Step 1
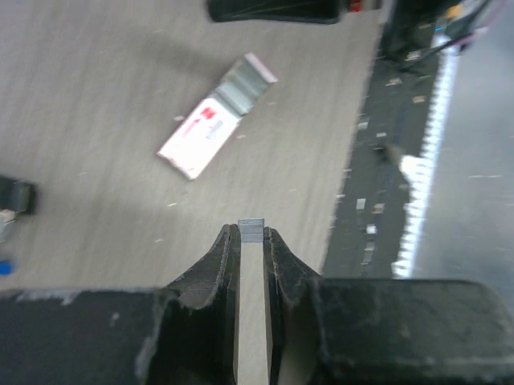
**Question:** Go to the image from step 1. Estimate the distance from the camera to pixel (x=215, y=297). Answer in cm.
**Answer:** 7 centimetres.

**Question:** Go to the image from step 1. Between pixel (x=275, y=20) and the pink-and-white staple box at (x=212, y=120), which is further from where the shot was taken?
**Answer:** The pink-and-white staple box at (x=212, y=120).

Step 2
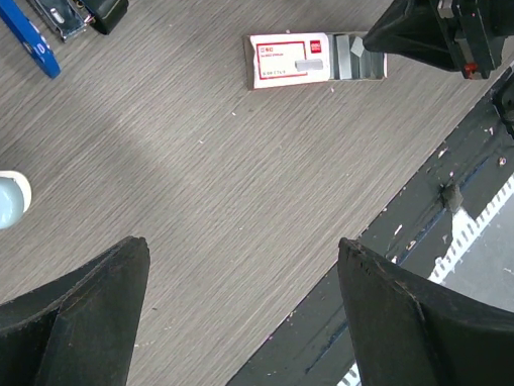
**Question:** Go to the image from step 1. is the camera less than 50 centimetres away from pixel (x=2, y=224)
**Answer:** Yes.

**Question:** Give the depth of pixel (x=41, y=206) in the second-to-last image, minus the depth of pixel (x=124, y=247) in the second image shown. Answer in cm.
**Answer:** 12 centimetres.

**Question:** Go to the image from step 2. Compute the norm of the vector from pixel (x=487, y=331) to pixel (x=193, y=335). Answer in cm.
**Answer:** 30 centimetres.

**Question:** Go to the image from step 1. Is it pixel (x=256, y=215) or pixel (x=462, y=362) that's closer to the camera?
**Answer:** Pixel (x=462, y=362).

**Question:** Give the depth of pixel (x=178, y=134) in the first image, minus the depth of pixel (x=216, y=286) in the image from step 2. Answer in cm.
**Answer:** -5 centimetres.

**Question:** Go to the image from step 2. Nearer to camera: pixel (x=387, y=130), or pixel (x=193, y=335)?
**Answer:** Pixel (x=193, y=335).

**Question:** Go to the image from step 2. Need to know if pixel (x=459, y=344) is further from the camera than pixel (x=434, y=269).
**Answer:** No.

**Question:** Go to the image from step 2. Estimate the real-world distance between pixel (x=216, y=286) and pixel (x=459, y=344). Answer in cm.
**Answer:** 28 centimetres.

